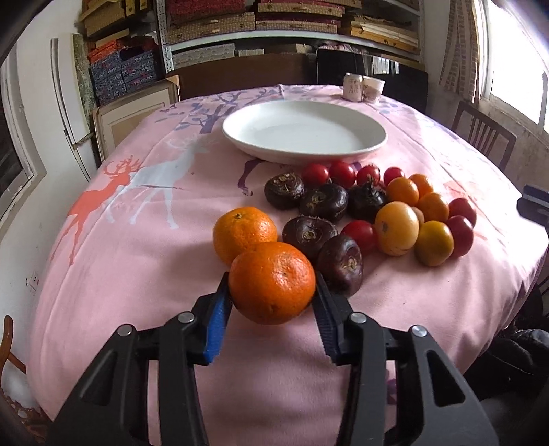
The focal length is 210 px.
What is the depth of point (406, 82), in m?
1.037
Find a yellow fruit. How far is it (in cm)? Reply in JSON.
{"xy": [396, 223], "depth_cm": 14.0}
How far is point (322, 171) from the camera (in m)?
0.208
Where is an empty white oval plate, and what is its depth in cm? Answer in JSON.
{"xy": [304, 134], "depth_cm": 32.0}
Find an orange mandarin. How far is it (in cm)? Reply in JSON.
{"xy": [272, 282], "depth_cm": 9.5}
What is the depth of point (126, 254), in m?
0.162
